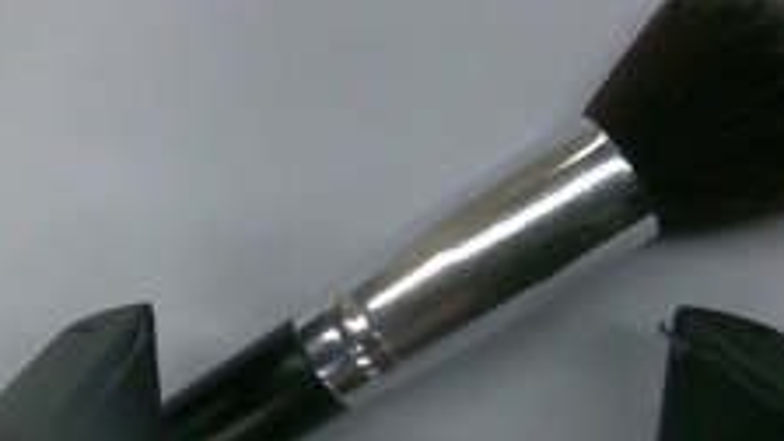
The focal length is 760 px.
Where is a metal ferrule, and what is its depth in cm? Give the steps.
Location: (551, 218)
Edges: (305, 353), (629, 171)
Apparent size = √((629 - 305)² + (353 - 171)²) = 372 px
Real size ≈ 5.2 cm
Depth = focal length × real size / apparent size = 760 × 5.2 / 372 = 10.6 cm
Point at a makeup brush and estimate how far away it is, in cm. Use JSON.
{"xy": [736, 120], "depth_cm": 9.5}
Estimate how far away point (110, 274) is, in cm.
13.3
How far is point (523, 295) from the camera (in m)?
0.108
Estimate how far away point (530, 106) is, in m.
0.120
